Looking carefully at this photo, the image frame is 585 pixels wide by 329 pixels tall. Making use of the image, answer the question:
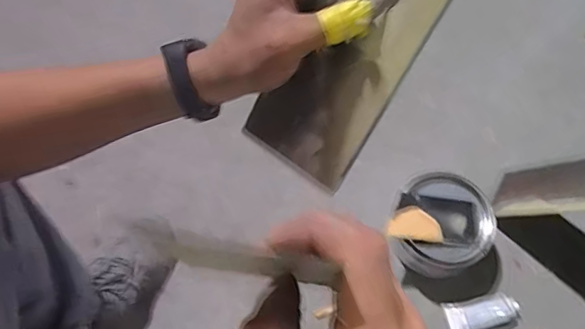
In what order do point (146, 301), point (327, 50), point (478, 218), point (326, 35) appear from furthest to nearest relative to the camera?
1. point (146, 301)
2. point (478, 218)
3. point (327, 50)
4. point (326, 35)

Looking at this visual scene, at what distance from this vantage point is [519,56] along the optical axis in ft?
2.840

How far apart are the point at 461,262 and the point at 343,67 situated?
1.612 feet

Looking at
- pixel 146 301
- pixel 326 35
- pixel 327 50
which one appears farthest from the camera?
pixel 146 301

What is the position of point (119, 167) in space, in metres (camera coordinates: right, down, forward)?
(-0.319, 0.005, 0.864)

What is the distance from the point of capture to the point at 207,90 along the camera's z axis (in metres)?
0.329

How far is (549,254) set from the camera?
2.735 feet

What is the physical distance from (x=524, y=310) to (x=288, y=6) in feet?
2.236

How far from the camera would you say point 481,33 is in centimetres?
84.5

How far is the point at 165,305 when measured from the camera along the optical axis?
791 mm

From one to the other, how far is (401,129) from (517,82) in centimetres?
24.5

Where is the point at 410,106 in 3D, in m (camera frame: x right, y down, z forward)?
(0.223, -0.110, 0.863)

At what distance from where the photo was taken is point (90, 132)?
35.6 cm

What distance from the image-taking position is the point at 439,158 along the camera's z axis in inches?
34.11

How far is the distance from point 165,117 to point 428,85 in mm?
632

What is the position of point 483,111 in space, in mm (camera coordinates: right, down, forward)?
(367, -102, 875)

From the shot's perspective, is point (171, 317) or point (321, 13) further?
point (171, 317)

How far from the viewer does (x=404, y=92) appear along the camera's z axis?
0.855 meters

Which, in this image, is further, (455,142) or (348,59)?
(455,142)

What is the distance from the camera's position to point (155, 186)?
86.5 centimetres

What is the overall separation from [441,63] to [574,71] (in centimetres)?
28.0

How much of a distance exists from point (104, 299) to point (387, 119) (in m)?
0.548
